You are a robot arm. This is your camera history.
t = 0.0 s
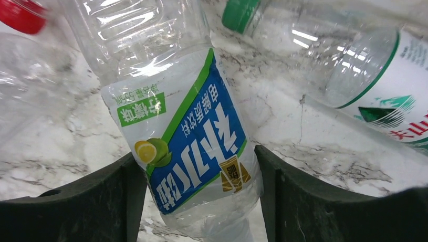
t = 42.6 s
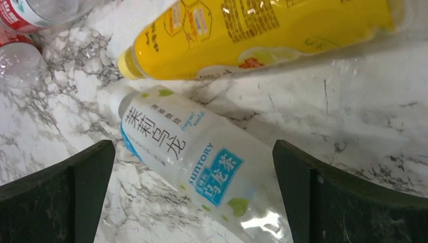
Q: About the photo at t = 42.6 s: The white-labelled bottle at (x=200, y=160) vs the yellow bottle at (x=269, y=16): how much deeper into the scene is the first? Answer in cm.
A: Approx. 3.9 centimeters.
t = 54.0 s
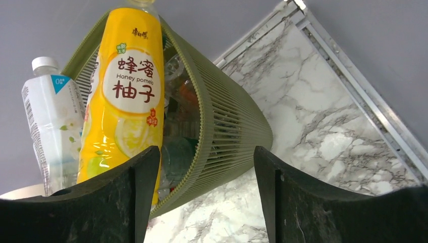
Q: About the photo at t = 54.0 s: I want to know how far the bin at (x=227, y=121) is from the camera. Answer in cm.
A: Approx. 23.7 centimeters.
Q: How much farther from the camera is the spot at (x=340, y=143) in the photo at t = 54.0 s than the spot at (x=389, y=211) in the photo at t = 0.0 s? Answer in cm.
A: 35.1 centimeters.
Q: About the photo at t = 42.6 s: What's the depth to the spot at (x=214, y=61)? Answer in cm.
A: Approx. 16.6 centimeters.
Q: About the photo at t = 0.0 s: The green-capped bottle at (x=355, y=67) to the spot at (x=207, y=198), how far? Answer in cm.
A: Approx. 11.9 centimeters.
